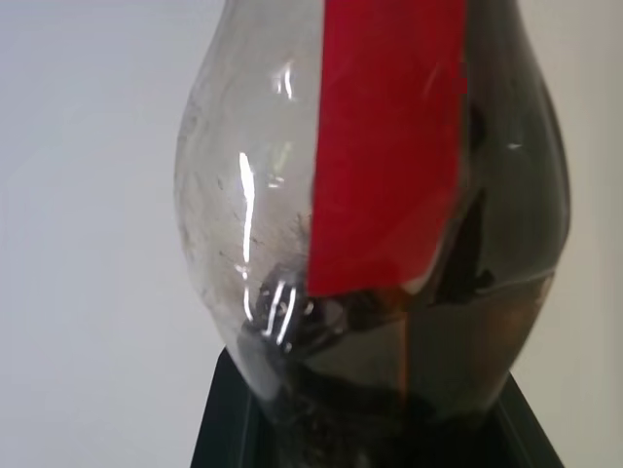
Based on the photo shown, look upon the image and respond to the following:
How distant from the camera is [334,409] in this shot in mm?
56

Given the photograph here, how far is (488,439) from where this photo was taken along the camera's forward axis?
2.68 inches

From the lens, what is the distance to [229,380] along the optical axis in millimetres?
65

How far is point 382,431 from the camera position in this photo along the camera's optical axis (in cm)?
6.2

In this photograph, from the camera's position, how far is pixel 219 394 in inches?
2.59

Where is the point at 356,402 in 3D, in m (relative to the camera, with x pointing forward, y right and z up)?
(0.057, 0.007, -0.025)

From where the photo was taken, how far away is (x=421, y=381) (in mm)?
63

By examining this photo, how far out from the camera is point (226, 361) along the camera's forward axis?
66 millimetres

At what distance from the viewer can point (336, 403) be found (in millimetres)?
56

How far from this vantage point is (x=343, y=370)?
55 millimetres
